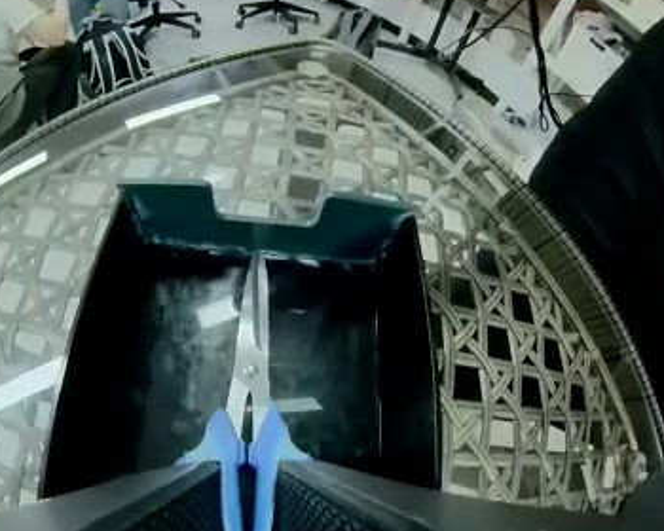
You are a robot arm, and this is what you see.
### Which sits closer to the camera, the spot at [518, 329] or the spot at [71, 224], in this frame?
the spot at [71, 224]

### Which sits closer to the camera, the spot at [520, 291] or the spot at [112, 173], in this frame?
the spot at [112, 173]

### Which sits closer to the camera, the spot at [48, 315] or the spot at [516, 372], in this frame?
the spot at [48, 315]

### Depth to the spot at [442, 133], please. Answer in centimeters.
27.0 cm

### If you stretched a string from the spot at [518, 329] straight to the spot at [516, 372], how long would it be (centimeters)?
3.1 cm

